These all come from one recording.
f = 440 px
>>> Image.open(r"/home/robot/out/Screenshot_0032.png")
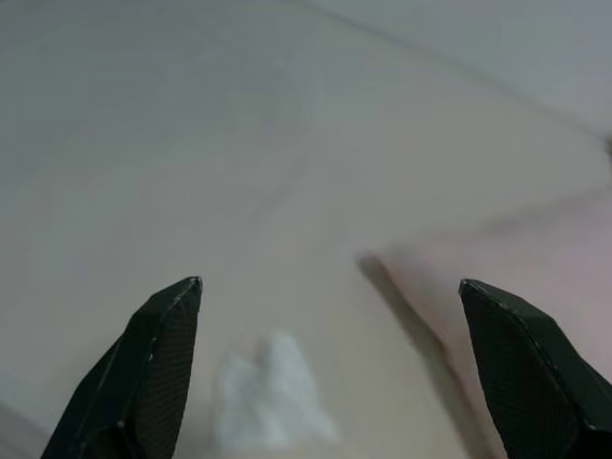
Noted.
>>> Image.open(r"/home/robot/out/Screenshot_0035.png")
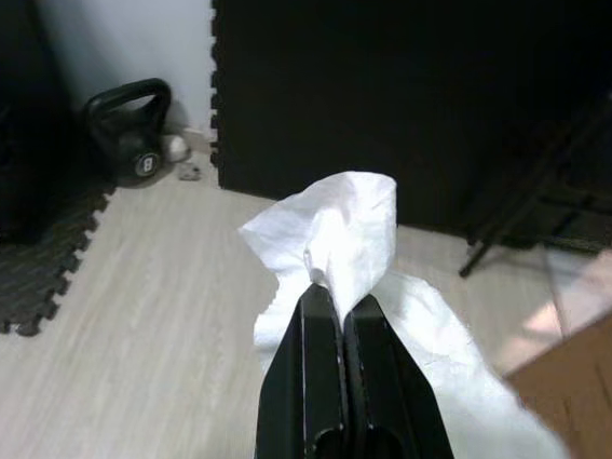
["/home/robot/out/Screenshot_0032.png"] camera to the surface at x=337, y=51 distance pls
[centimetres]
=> About 80.0 cm.
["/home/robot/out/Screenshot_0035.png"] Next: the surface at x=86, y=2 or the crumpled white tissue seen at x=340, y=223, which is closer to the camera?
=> Should be the crumpled white tissue seen at x=340, y=223.
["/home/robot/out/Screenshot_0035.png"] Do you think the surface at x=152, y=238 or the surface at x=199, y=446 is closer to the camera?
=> Going with the surface at x=199, y=446.
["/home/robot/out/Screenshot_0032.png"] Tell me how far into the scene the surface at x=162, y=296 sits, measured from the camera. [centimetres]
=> About 9.4 cm from the camera.
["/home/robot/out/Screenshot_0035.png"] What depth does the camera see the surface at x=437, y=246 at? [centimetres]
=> Close to 105.1 cm.
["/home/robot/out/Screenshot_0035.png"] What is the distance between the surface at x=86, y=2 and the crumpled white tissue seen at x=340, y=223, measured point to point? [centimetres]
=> Roughly 99.2 cm in a straight line.
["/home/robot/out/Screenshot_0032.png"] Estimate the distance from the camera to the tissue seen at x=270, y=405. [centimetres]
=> Close to 31.3 cm.
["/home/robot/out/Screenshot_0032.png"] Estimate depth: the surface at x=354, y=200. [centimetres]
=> It's roughly 49.7 cm from the lens.
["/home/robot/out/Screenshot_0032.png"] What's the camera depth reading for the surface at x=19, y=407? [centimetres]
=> It's roughly 30.9 cm from the lens.
